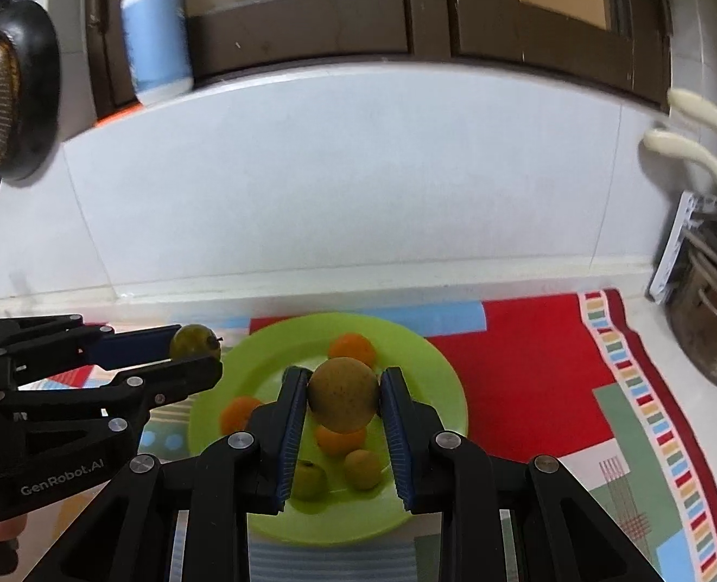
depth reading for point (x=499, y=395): 26 cm
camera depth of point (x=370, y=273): 33 cm
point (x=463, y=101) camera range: 24 cm
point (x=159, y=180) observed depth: 26 cm
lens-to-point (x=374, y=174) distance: 28 cm
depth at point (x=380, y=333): 31 cm
